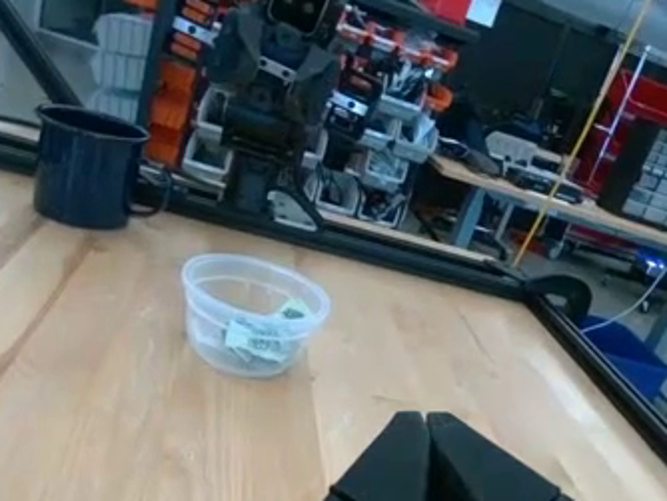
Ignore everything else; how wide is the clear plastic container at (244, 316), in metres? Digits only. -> 0.09
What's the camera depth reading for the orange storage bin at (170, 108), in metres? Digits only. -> 2.56
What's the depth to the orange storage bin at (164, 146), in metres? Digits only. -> 2.62
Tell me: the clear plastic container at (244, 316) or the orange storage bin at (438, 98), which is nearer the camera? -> clear plastic container
